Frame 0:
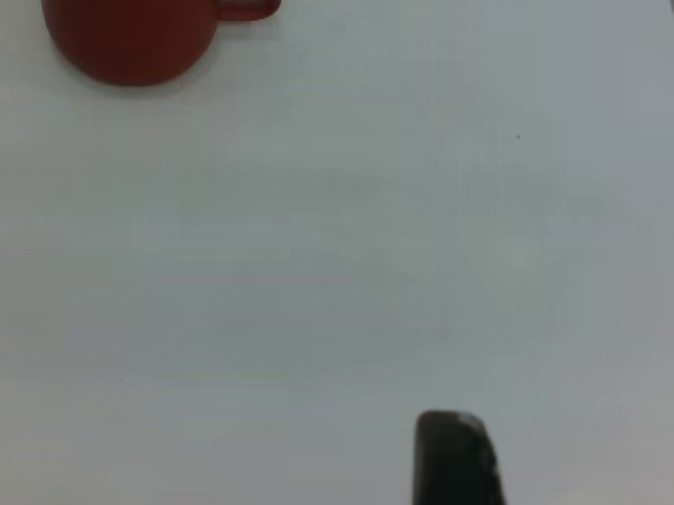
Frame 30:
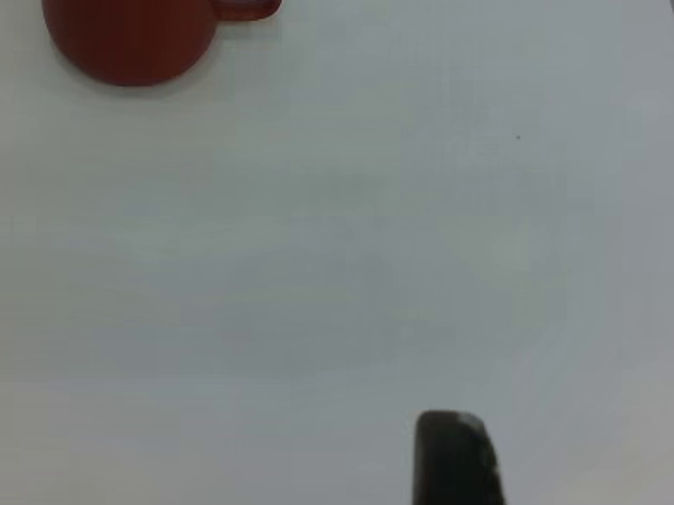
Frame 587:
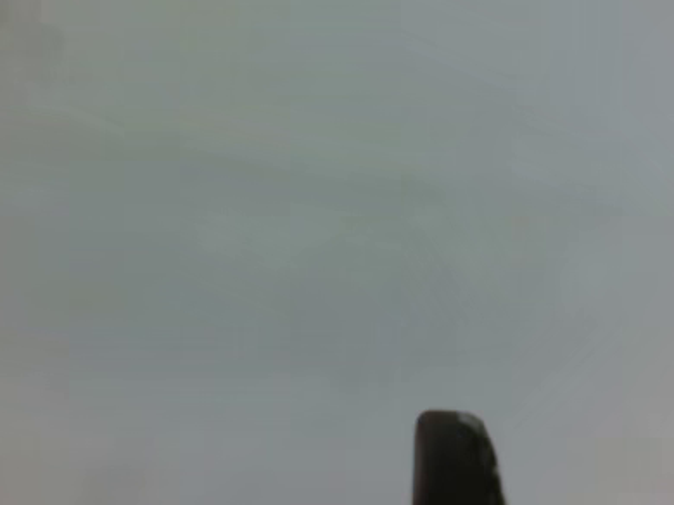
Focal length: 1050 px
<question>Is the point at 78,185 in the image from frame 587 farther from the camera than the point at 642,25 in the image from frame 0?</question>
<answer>no</answer>
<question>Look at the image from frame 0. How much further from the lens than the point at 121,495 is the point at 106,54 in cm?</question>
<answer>7.0</answer>
